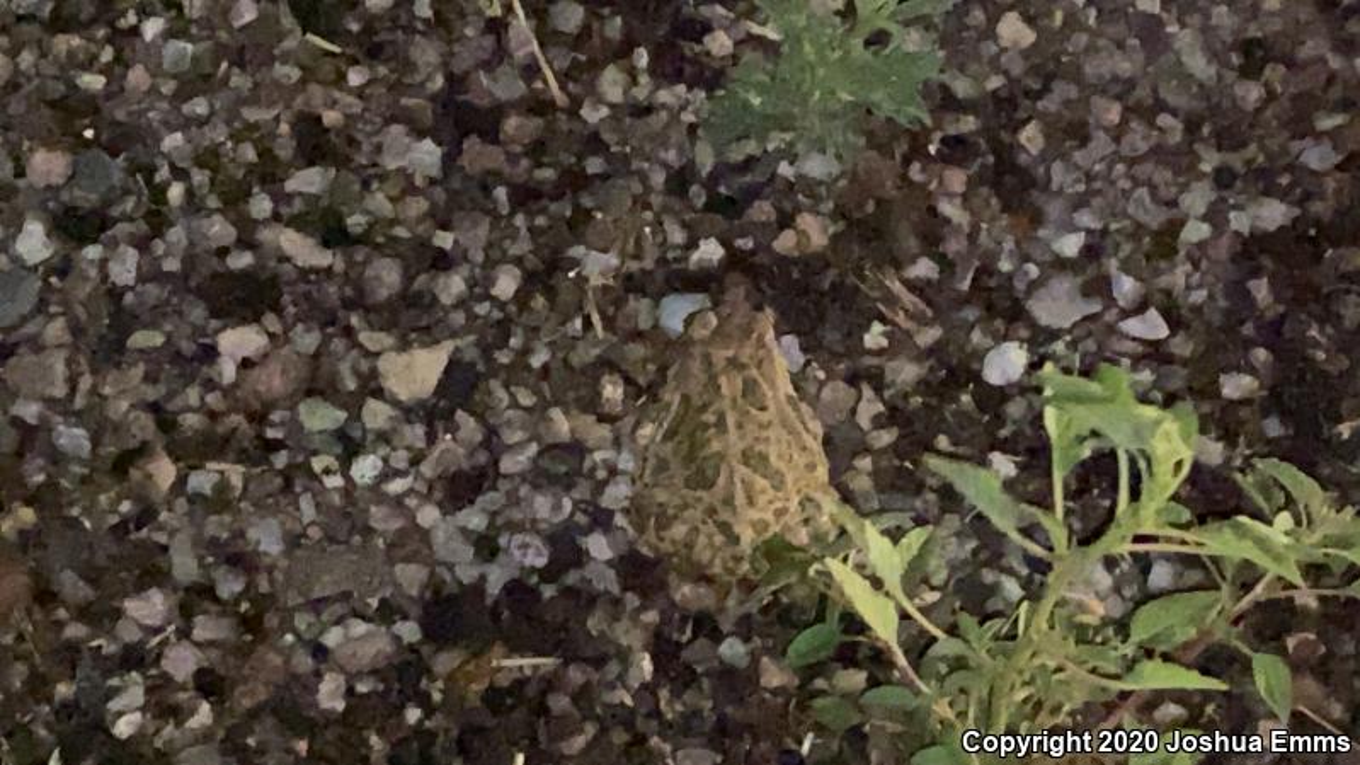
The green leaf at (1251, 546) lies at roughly 0.562 m from the camera.
